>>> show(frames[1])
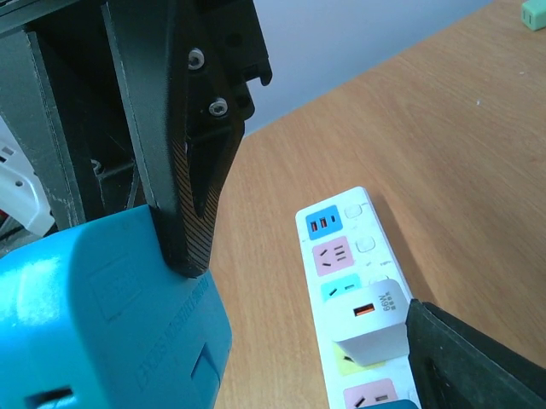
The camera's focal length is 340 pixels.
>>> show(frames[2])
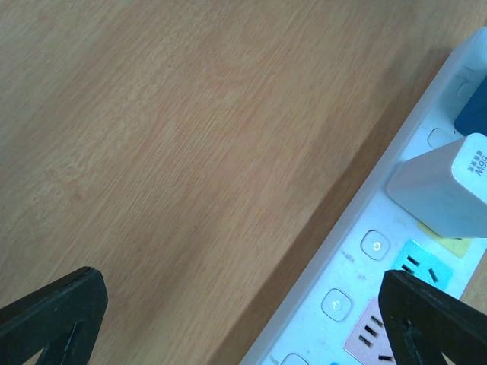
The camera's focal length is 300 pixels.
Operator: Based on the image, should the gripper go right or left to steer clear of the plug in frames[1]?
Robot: Right.
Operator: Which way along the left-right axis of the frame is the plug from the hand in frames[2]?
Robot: Right.
